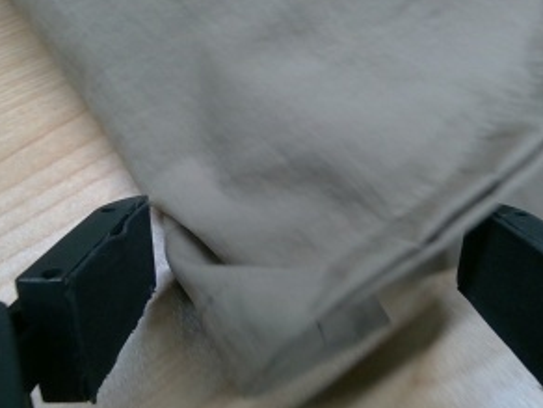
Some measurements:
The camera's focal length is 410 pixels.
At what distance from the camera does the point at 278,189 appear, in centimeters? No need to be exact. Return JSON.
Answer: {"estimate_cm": 10}
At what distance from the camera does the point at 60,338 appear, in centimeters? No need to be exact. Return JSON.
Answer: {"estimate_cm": 7}
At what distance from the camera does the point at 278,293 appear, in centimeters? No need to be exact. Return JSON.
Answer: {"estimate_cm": 9}
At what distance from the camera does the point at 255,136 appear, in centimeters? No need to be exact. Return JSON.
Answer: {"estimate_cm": 11}
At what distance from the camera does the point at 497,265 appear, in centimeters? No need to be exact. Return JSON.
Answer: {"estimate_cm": 8}
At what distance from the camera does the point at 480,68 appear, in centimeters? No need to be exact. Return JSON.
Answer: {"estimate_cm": 14}
